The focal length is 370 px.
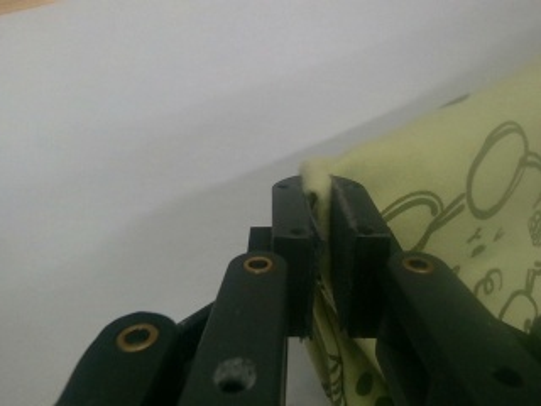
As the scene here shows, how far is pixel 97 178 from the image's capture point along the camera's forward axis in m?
0.170

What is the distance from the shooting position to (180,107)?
0.197 metres

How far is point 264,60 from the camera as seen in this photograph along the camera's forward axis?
0.222 meters

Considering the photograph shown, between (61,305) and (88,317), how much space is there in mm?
12

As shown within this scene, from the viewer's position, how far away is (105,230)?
0.518ft

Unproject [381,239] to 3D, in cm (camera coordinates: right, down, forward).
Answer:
(2.4, 0.8, 7.7)

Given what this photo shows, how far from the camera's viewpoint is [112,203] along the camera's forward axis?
165mm

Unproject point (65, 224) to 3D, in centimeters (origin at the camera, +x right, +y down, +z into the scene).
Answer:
(-8.8, 0.9, 15.8)

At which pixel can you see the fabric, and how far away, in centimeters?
(316, 181), 10.6 centimeters

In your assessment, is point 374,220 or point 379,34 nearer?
point 374,220

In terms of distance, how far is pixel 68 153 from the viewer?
176mm

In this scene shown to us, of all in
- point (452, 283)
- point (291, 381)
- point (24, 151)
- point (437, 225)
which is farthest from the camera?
point (24, 151)

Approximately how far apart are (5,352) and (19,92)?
0.429ft

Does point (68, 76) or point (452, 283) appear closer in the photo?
point (452, 283)

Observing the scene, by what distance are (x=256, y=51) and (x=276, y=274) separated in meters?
0.187

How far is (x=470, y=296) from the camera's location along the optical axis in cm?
6.3

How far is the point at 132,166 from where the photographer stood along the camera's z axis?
0.175 meters
